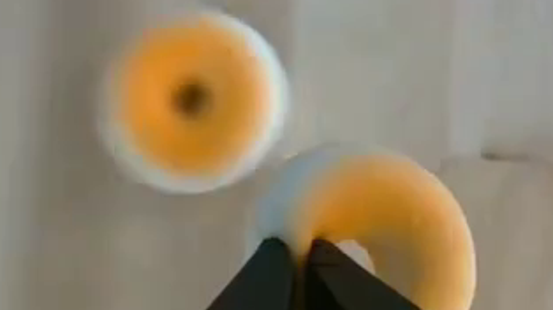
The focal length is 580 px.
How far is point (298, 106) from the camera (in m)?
0.16
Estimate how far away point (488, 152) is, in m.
0.16
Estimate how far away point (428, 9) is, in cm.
16.3
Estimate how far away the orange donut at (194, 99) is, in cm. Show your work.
Real span ≈ 4.9 cm
Edge pixels: (105, 135), (283, 75)
Span in pixels = √((283 − 105)² + (135 − 75)²) = 188 px
Depth = focal length × real span ÷ span in pixels = 580 × 4.9 ÷ 188 = 15.1 cm
